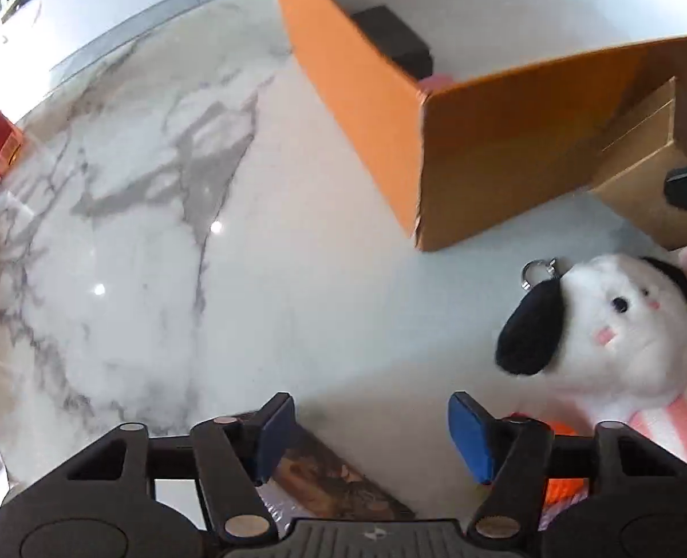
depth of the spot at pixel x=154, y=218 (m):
0.28
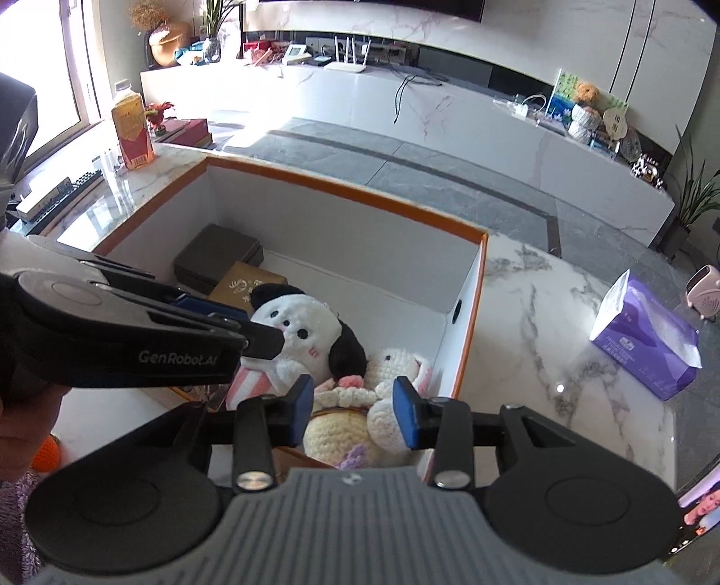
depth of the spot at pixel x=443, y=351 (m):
0.30
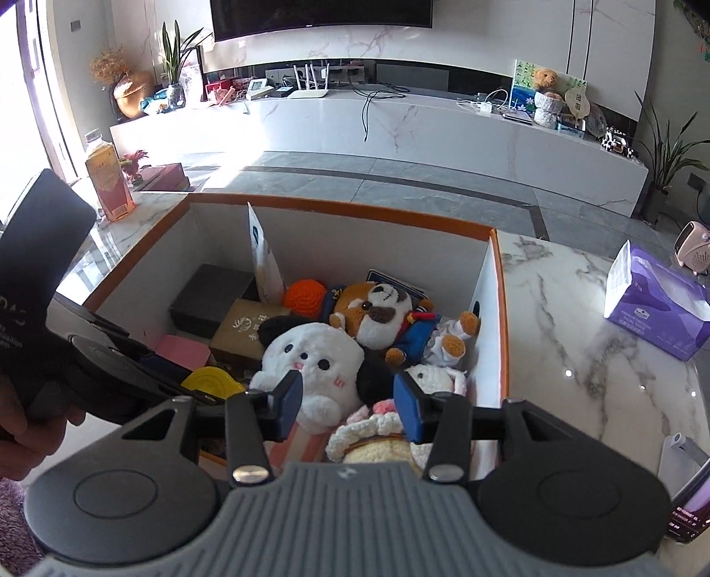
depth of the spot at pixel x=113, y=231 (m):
0.48
